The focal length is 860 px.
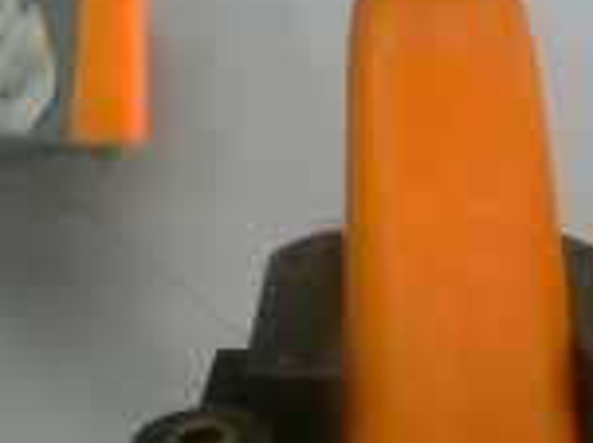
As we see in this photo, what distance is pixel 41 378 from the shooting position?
252 millimetres

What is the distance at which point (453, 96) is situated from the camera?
95mm

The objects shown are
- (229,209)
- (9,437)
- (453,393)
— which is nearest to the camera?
(453,393)

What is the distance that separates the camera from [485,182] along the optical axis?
8.9 centimetres

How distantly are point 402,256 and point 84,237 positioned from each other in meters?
0.216

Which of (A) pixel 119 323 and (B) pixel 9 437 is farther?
(A) pixel 119 323

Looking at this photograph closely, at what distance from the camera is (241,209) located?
0.286 metres

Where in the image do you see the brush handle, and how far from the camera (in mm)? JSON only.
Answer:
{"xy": [465, 331], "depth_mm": 82}

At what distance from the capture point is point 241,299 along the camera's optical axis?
261 mm

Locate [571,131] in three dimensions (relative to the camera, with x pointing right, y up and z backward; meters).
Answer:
(0.095, 0.031, -0.290)

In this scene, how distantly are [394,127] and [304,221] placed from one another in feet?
0.610

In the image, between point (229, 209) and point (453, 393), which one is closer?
point (453, 393)

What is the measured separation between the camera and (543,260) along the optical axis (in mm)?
85

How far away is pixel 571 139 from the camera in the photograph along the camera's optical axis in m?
0.288

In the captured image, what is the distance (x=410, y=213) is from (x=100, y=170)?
0.767 ft

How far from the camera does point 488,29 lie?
0.099 metres

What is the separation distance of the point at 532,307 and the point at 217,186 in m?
0.219

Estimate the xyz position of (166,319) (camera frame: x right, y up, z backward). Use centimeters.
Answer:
(-3.8, -3.0, -25.9)
